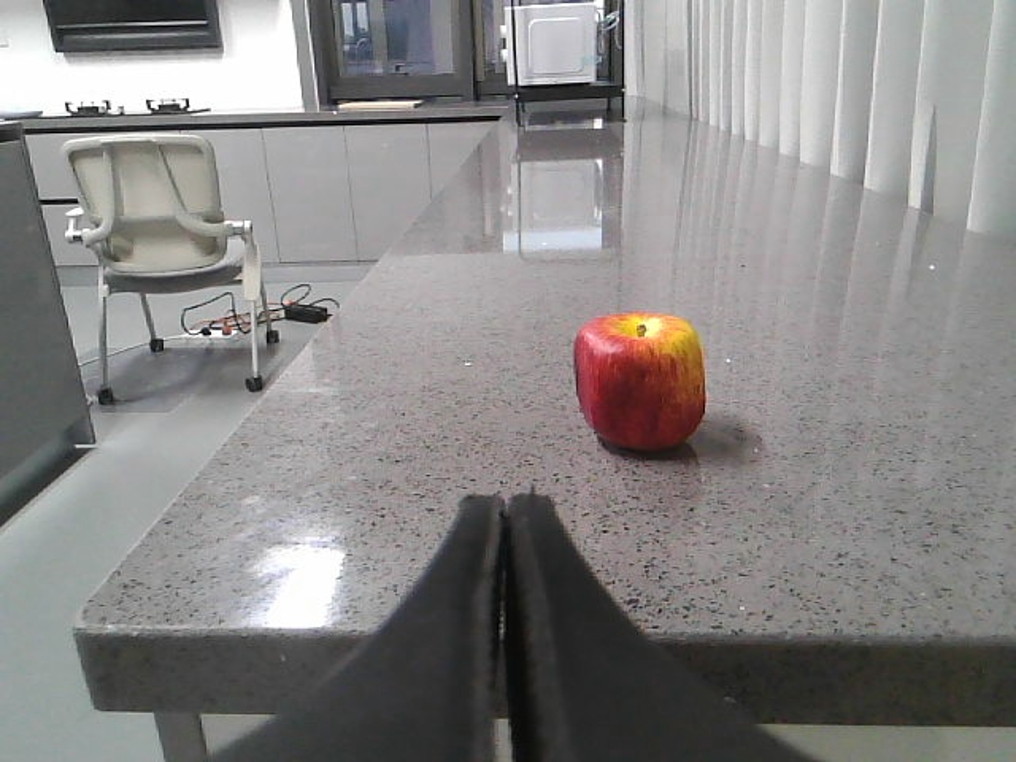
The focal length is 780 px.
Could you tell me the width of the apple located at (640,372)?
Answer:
~6.4 cm
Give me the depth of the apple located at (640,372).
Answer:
~38.3 cm
